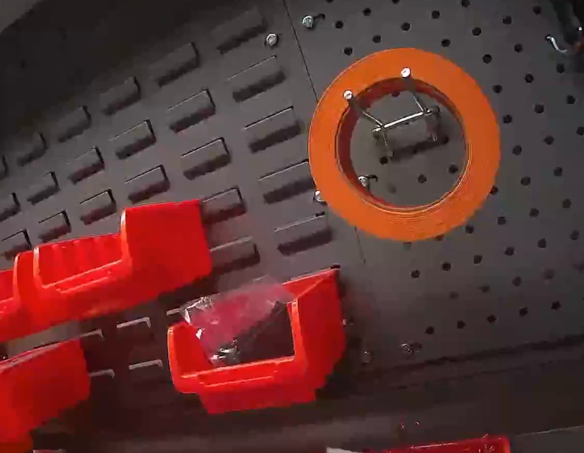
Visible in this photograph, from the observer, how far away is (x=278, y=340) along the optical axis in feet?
1.361

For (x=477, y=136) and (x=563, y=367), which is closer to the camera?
(x=477, y=136)

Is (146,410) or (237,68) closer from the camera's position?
(237,68)

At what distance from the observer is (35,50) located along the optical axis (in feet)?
1.893

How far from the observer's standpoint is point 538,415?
441mm

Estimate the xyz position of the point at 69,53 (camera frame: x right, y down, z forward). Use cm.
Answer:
(-24.5, -20.6, 56.2)

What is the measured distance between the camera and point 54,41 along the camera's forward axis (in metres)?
0.567

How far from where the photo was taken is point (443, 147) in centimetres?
45.5

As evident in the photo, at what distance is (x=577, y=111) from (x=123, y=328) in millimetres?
478

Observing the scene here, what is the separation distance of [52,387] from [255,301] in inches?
10.68

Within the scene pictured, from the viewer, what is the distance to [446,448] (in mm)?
419

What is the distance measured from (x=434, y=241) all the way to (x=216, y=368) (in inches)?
8.53

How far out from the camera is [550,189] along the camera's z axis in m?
0.432

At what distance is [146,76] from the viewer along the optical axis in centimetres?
53.4

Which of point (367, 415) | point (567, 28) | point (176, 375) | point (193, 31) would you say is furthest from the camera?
point (193, 31)

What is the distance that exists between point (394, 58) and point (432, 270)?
199mm

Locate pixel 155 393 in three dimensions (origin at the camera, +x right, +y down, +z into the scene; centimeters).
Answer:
(-14.8, 18.7, 54.5)
